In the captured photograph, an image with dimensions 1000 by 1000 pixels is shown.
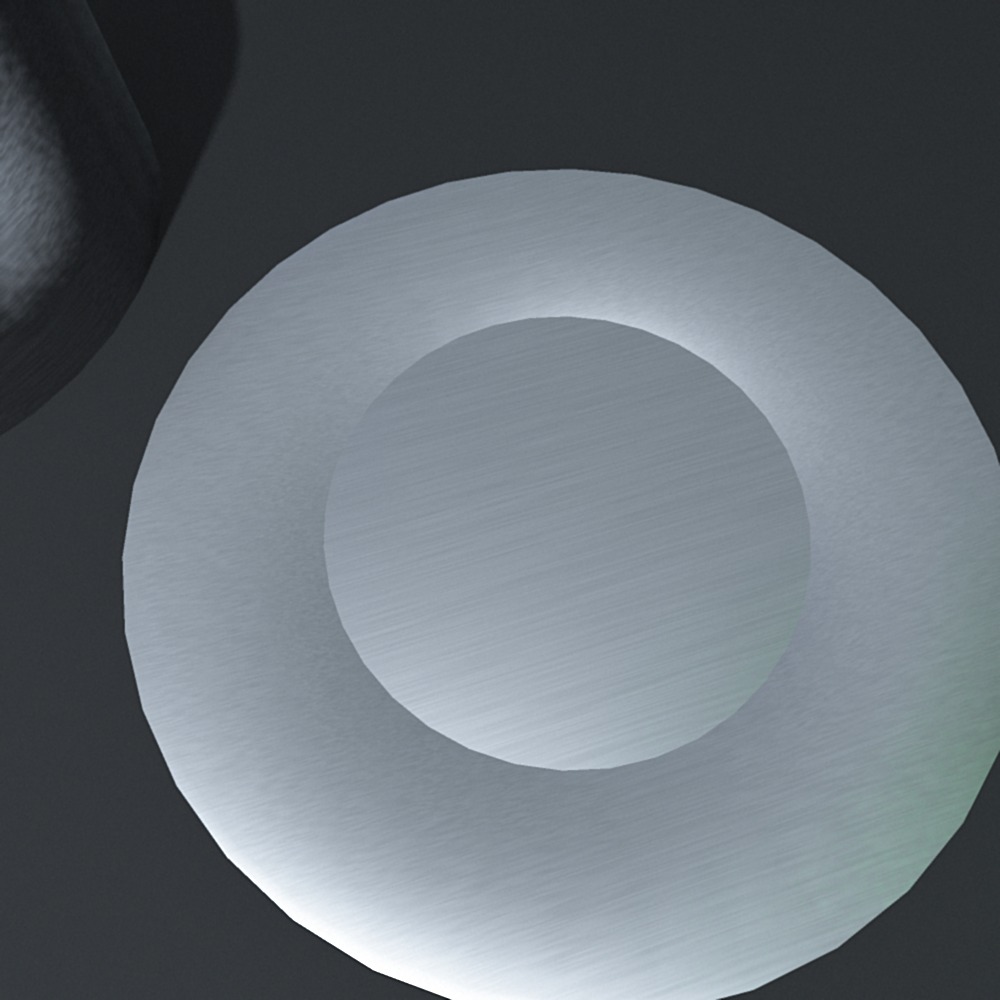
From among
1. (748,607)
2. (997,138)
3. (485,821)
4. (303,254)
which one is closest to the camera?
(485,821)

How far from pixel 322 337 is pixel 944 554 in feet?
0.578

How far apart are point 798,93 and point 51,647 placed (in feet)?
0.971

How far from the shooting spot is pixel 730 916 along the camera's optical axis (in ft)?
0.554

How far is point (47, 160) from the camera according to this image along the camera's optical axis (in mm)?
200

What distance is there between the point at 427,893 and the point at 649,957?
4.8cm

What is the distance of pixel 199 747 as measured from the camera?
18.3 cm

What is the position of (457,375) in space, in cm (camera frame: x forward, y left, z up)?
(23.3, 1.2, 3.6)

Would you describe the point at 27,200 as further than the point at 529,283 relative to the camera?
No

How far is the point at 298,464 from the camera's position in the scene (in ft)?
0.716

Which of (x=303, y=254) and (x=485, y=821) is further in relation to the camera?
(x=303, y=254)

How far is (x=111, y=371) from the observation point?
23.9cm

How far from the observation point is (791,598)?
20.5 centimetres

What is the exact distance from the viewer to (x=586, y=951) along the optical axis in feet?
0.546

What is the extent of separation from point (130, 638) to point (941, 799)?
0.190 metres

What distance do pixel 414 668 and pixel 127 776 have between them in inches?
2.89

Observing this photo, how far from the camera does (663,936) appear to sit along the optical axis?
0.168 meters

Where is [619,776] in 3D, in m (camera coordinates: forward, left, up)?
(0.188, -0.028, -0.065)

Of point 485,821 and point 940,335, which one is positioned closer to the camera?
point 485,821

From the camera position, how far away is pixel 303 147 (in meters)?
0.275

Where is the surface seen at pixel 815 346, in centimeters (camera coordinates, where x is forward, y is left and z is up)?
(22.7, -9.0, 4.4)

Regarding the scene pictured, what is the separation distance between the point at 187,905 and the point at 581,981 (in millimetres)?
90

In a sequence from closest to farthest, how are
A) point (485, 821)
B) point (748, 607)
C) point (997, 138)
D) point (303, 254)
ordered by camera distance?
1. point (485, 821)
2. point (748, 607)
3. point (303, 254)
4. point (997, 138)
